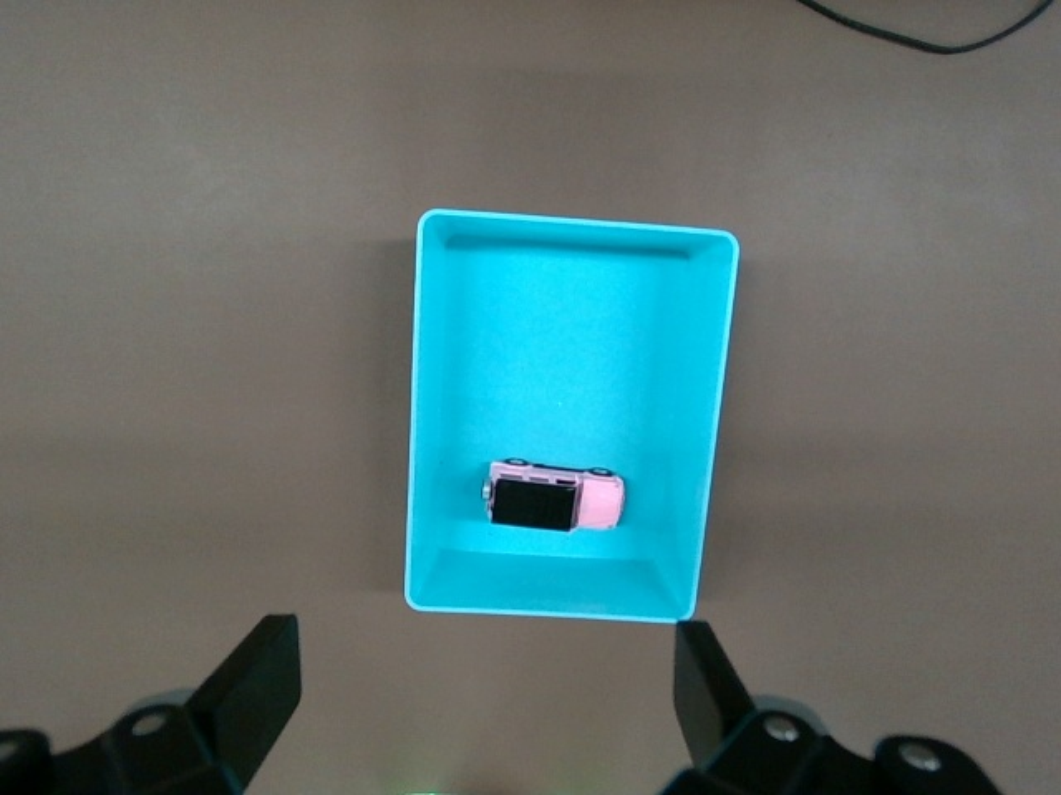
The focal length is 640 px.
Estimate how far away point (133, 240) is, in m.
0.569
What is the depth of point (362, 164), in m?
0.562
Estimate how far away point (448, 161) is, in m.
0.563
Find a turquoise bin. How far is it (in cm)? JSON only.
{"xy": [572, 338], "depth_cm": 58.9}
